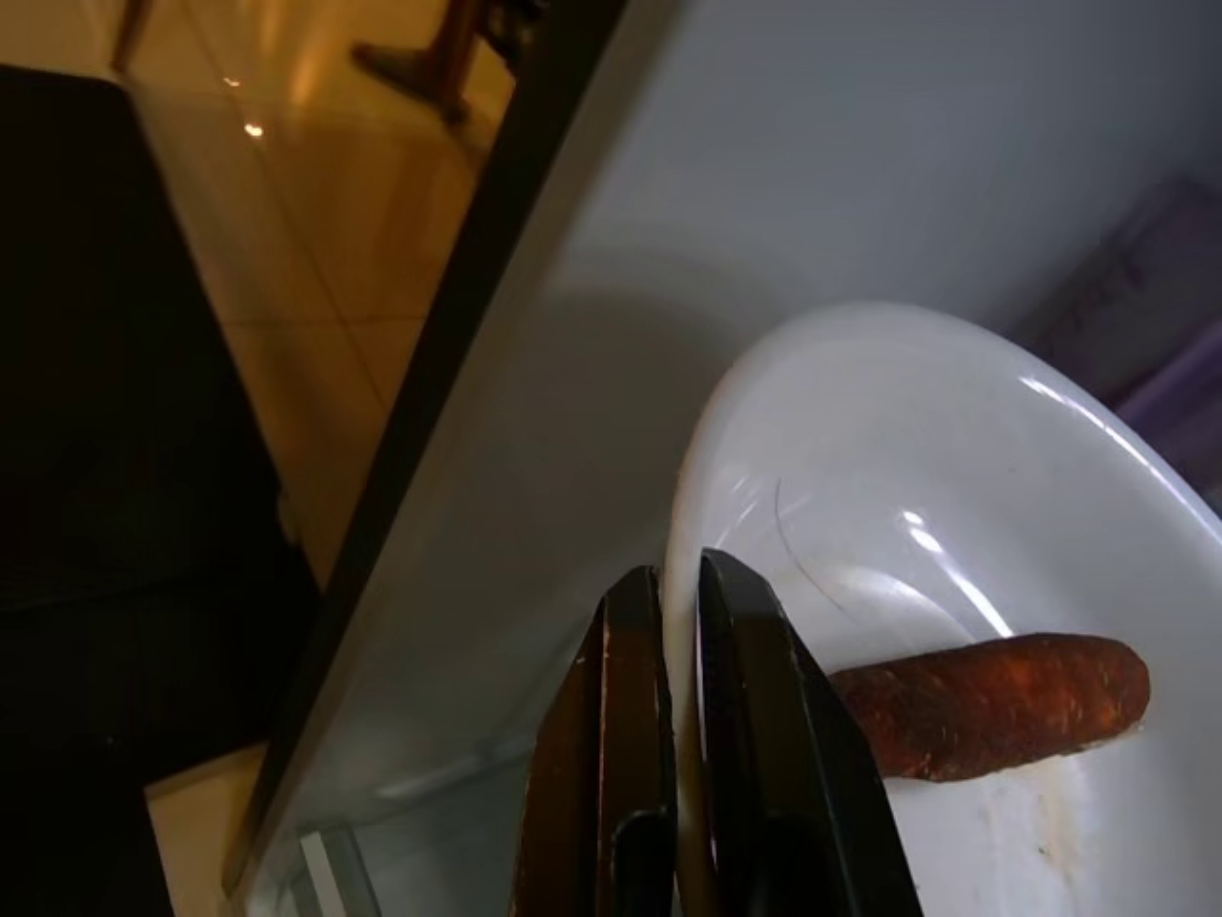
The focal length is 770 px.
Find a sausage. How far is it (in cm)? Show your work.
Pixel: (993, 709)
Endpoints: (982, 642), (1007, 769)
Span in the image = sqrt((1007 - 982)**2 + (769 - 642)**2) = 129 px
Actual span ~ 2.3 cm
Depth = focal length * actual span / span in the image = 770 * 2.3 / 129 = 13.7 cm
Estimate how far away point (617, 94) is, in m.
0.16
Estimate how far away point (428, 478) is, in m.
0.25
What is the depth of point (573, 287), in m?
0.20
